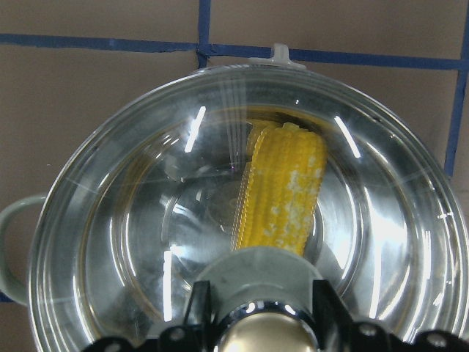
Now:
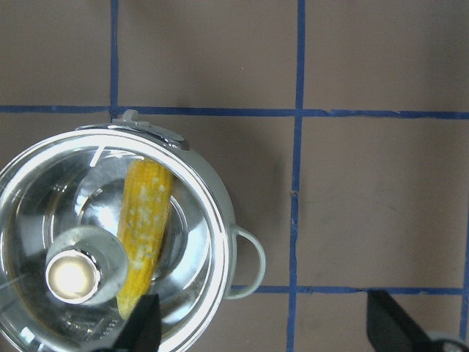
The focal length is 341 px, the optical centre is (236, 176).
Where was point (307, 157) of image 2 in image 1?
[468, 128]
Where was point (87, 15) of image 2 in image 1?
out of view
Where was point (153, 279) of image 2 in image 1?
hidden
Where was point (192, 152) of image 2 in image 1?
hidden
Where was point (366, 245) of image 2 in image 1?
out of view
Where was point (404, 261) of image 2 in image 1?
out of view
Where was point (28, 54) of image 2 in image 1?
out of view
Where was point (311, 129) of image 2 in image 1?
out of view
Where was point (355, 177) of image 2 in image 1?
out of view
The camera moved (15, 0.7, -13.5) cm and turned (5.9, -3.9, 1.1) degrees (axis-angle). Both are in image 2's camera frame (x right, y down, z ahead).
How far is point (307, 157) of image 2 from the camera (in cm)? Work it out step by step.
Match in image 1: (468, 128)
Lens distortion: small
With the camera's turn undone = (468, 128) rotated by (-5.9, 3.9, -1.1) degrees = (500, 157)
Shift in x = 500 − 307 = 193 px
Pixels from centre = 500 − 236 = 264 px
Depth = (focal length × move right − pixels from centre × move ahead) ÷ shift = (341 × 15 − 264 × (-13.5)) ÷ 193 = (5115 − (-3564)) ÷ 193 = 8679 ÷ 193 = 45.0 cm
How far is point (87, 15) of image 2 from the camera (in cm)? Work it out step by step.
Match in image 1: out of view, so can't triangulate
Depth by eye ≈ 43.6 cm
